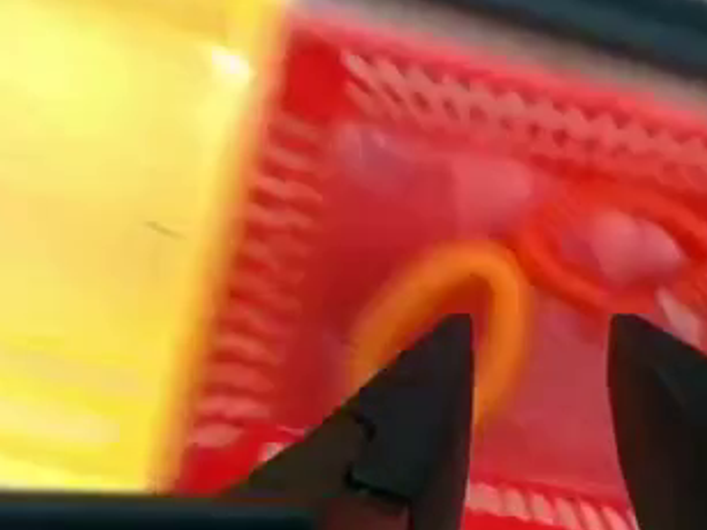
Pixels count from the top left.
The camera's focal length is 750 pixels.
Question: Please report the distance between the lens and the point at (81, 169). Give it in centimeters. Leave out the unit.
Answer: 20.4

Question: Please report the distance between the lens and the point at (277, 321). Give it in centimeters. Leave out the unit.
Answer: 19.8

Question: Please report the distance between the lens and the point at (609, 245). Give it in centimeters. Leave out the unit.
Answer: 19.9

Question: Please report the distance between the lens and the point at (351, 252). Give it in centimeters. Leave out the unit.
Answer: 20.4

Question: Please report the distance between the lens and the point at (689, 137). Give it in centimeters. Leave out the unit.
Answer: 15.0

